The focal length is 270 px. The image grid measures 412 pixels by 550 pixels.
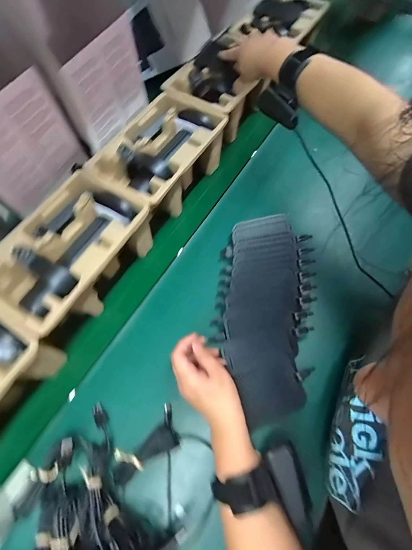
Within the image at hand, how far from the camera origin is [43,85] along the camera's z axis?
1.182 ft

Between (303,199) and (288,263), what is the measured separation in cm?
15.7

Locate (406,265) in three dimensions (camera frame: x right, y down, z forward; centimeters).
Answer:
(36.2, -1.7, 48.4)

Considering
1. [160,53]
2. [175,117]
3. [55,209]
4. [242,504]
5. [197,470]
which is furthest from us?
[160,53]

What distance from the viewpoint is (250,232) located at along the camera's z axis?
44.6 centimetres

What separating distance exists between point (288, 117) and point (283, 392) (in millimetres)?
409

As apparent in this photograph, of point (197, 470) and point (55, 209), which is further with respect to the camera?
point (55, 209)

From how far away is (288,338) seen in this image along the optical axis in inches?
15.29

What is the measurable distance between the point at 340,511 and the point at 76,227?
48.1 centimetres

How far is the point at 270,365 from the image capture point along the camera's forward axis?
1.236ft

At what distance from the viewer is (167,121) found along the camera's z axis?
19.35 inches

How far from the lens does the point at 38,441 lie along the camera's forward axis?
1.193 feet

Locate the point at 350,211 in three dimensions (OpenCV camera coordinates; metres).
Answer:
(0.258, -0.113, 0.478)

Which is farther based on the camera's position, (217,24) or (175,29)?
(217,24)

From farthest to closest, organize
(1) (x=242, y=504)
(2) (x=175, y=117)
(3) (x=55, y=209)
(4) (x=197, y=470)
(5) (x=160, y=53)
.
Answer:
(5) (x=160, y=53) → (2) (x=175, y=117) → (3) (x=55, y=209) → (4) (x=197, y=470) → (1) (x=242, y=504)

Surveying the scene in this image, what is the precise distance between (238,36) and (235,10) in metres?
0.042

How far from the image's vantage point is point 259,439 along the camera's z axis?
346mm

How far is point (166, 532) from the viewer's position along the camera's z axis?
12.26 inches

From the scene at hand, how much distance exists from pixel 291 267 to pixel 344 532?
306 millimetres

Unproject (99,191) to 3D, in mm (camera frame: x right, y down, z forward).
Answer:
(-163, -128, 409)

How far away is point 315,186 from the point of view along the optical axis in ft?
1.542

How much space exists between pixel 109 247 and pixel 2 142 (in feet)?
0.606

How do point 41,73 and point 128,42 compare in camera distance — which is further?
point 128,42
